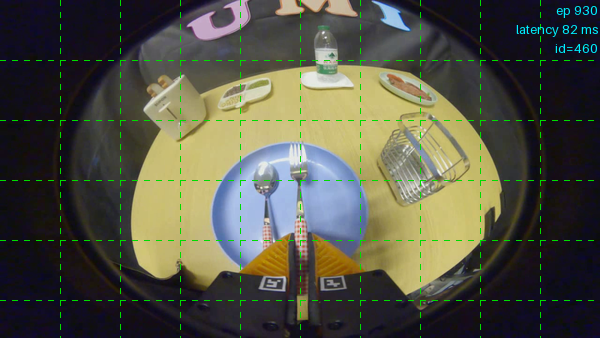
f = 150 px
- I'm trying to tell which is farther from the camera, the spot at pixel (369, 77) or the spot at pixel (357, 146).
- the spot at pixel (369, 77)
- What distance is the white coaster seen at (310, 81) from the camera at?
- 37.2 centimeters
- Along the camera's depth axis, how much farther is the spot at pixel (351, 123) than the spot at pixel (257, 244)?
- 10.0 centimeters
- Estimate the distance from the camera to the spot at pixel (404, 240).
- 16.2 centimeters
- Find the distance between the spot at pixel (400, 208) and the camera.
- 18.8 centimeters
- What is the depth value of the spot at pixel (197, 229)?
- 19.6 centimeters
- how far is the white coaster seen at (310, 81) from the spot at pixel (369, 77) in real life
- 21.5 centimeters
